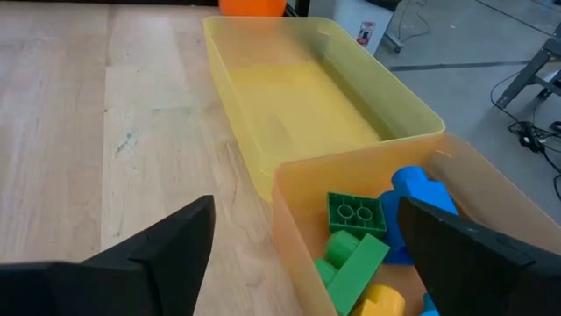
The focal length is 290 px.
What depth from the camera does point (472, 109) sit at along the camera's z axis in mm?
2113

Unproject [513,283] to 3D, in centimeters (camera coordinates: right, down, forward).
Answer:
(4.9, 2.6, 6.0)

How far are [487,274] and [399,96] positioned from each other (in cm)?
27.4

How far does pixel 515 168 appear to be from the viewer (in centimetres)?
170.7

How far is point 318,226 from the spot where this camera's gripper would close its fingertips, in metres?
0.146

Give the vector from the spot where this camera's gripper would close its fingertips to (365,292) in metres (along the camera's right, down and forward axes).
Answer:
(0.047, 0.073, 0.083)

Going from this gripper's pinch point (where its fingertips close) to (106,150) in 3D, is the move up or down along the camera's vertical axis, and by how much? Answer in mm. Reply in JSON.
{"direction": "up", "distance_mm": 27}

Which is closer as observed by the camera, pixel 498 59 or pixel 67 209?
pixel 67 209

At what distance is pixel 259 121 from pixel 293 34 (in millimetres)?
161

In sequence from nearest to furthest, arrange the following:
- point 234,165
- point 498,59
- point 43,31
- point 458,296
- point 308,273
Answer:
1. point 458,296
2. point 308,273
3. point 234,165
4. point 43,31
5. point 498,59

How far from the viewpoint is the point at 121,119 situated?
30.1 centimetres

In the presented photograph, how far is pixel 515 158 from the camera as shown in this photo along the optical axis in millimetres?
1768

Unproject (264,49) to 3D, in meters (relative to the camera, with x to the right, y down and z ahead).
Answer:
(-0.025, -0.156, 0.404)

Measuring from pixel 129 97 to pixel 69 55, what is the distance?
123 millimetres

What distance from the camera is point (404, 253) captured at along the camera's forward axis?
0.223 meters

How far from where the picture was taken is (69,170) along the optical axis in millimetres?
248

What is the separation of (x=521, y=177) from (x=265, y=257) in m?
2.014

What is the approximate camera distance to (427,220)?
87 millimetres

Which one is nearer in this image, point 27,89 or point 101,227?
point 101,227

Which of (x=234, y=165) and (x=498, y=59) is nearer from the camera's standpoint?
(x=234, y=165)

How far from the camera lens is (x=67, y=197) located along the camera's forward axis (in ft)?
0.759

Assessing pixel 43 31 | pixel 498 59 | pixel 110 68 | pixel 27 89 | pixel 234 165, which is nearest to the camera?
pixel 234 165

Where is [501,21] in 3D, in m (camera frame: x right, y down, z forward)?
(2.997, -1.875, 3.819)

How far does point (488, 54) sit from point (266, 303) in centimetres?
366.9

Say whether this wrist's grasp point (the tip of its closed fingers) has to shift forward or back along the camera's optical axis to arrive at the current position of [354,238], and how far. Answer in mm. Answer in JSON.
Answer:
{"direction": "forward", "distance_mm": 106}

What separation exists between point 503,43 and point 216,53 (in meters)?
4.122

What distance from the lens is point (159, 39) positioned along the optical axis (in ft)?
1.404
